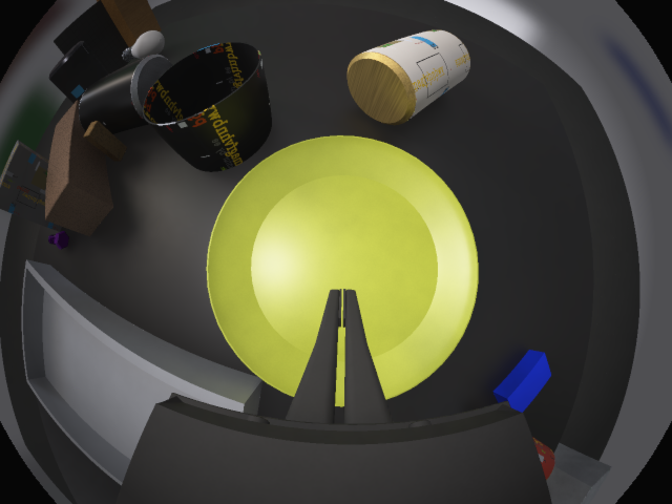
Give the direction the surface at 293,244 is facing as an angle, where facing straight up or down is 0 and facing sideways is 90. 0 deg
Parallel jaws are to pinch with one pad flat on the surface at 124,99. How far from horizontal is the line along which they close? 34 deg
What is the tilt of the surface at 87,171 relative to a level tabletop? 90 deg
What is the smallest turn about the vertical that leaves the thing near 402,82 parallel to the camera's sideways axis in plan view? 46 deg
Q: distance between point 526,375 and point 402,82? 242 millimeters
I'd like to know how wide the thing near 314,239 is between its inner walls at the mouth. 181 millimeters
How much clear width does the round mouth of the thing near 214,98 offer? 89 millimeters
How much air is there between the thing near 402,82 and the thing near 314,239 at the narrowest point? 24 millimeters
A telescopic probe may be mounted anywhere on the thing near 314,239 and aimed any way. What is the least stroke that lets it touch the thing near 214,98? 20 millimeters
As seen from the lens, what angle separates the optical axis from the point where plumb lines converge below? 11 deg
